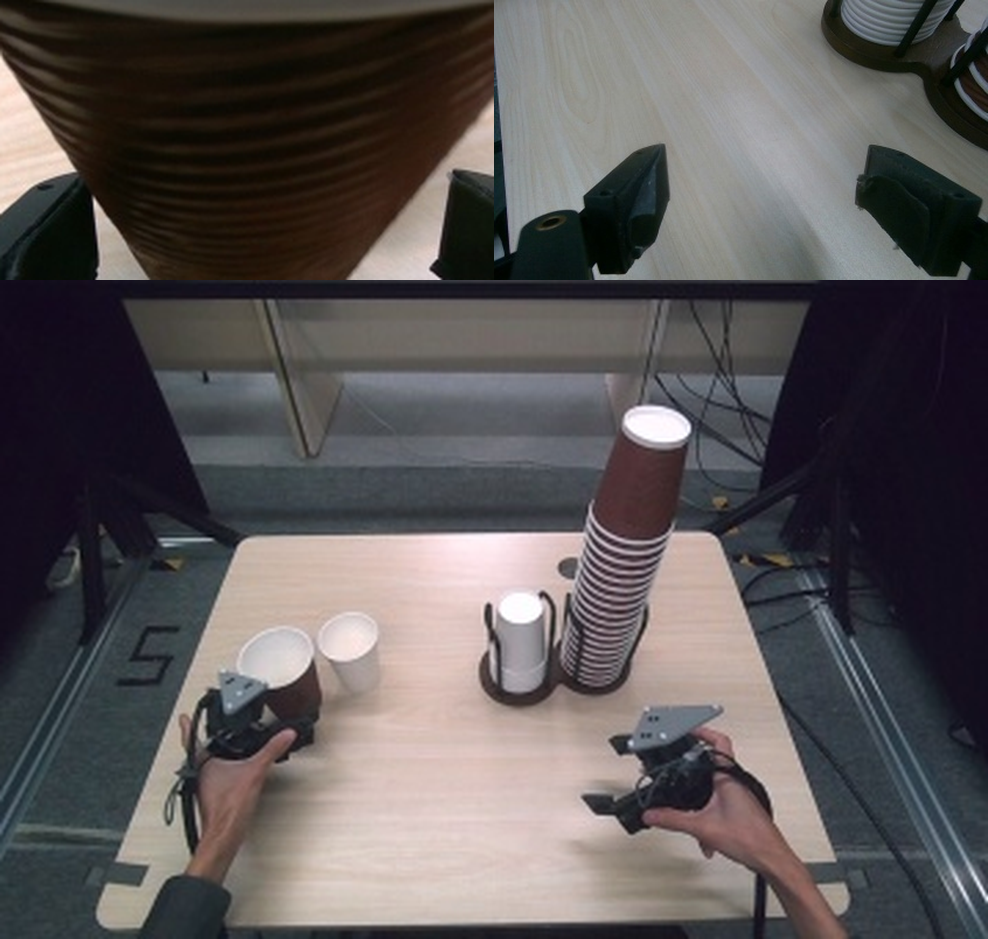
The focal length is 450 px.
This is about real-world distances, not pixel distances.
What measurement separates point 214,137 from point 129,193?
0.080 ft

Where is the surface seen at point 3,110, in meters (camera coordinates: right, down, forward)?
(-0.096, -0.011, 0.176)

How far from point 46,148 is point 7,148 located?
0.048ft

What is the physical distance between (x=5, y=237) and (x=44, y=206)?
10 millimetres

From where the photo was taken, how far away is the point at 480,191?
8.6 cm

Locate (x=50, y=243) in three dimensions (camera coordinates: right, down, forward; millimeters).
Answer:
(-33, 18, 75)

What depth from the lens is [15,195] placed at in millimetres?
149

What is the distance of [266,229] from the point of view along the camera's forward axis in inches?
2.81

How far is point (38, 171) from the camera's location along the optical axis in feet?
0.512

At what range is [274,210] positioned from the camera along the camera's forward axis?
0.066 m

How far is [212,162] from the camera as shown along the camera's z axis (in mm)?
58

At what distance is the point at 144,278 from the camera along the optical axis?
0.426 feet

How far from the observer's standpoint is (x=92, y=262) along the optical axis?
93 millimetres

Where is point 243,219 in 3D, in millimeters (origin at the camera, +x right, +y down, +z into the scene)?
(-1, 12, 68)

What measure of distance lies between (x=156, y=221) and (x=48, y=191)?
0.081 feet

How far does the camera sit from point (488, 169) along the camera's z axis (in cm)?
15.9
